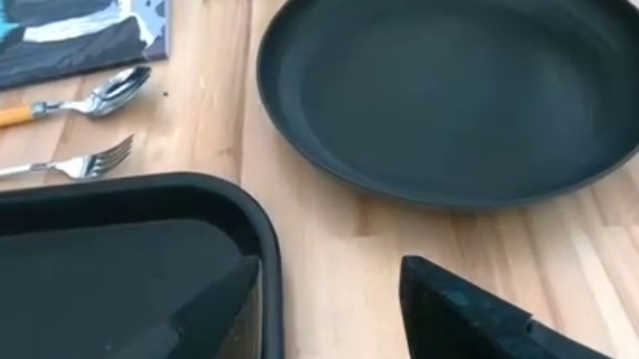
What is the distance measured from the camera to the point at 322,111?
1.136ft

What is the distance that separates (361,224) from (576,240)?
0.379 feet

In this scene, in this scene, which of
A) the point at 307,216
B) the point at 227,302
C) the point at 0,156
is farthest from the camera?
the point at 0,156

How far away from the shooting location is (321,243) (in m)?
0.287

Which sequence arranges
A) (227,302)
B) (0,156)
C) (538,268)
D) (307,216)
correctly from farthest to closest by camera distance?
(0,156), (307,216), (538,268), (227,302)

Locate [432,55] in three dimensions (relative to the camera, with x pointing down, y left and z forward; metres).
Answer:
(-0.091, -0.082, 0.375)

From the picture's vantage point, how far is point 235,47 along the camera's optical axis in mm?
405

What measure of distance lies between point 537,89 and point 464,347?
30.9cm

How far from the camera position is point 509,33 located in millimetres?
383

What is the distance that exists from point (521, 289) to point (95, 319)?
227 mm

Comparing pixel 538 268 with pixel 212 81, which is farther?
pixel 212 81

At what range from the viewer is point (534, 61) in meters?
0.363

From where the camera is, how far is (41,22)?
0.441 meters

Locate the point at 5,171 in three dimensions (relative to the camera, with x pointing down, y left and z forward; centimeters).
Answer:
(-0.5, 22.0, 33.8)

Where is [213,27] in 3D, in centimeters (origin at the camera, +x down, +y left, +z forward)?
(-12.9, 9.0, 42.4)

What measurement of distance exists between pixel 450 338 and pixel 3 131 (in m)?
0.392

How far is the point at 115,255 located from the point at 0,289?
7.0 centimetres

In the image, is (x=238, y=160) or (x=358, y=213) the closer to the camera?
(x=358, y=213)

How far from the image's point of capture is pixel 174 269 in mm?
282

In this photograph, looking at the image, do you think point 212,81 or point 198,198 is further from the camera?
point 212,81

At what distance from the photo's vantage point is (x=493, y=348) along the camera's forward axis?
6.9 centimetres

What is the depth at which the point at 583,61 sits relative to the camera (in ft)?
1.157

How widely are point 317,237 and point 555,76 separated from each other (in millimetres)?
202
